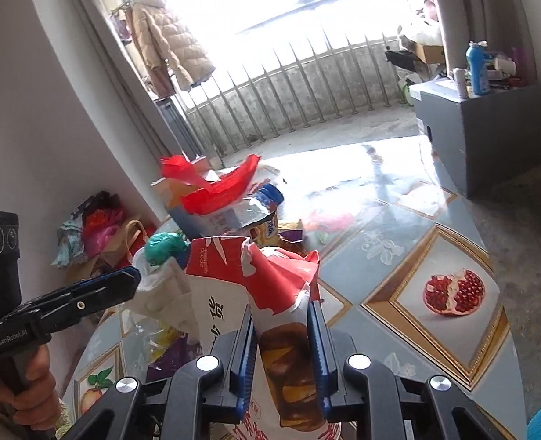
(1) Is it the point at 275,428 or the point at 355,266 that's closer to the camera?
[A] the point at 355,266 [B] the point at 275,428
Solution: [B] the point at 275,428
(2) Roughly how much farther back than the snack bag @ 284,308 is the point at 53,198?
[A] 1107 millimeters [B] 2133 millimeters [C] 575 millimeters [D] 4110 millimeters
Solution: [A] 1107 millimeters
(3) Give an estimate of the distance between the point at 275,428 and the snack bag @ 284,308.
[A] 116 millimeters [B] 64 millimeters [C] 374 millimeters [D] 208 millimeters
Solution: [B] 64 millimeters
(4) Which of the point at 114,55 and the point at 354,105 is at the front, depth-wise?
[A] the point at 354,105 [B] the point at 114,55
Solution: [B] the point at 114,55
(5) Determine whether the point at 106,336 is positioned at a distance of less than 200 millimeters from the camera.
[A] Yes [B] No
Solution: [B] No
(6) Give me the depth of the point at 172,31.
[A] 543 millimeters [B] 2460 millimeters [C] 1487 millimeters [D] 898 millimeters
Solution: [C] 1487 millimeters
